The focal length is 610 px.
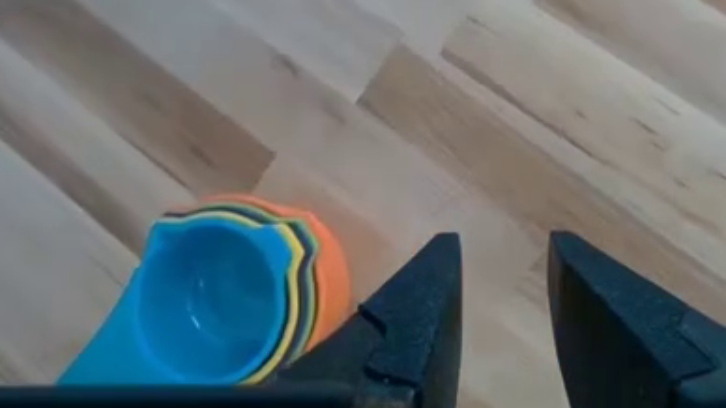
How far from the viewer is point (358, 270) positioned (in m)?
0.307

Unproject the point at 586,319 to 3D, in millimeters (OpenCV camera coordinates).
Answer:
(31, 16, 82)

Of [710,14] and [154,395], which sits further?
[710,14]

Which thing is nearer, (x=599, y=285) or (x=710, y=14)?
(x=599, y=285)

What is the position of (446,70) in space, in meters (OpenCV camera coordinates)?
(0.042, -0.067, 0.296)

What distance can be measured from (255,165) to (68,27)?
0.469 feet

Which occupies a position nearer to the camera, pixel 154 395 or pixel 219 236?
pixel 154 395

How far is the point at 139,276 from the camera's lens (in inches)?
10.48

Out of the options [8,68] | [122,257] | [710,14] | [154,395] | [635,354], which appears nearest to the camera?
[154,395]

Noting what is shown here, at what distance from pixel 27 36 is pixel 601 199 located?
1.091ft

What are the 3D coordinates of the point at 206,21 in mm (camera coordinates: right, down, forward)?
(-83, -99, 338)

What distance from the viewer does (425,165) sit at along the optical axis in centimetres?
29.8

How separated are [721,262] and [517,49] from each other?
137mm

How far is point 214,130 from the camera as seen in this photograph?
1.096 ft

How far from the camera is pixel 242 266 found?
26.3 centimetres

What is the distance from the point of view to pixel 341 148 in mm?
312

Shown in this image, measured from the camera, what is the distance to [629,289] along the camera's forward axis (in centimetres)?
7.8

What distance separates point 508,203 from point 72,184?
0.783 feet

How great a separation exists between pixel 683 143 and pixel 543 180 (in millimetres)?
67

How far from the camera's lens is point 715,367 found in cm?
5.8

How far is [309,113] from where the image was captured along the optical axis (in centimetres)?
31.8

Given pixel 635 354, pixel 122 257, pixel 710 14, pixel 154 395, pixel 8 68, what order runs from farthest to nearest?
1. pixel 8 68
2. pixel 122 257
3. pixel 710 14
4. pixel 635 354
5. pixel 154 395

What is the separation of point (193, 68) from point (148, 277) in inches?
4.98
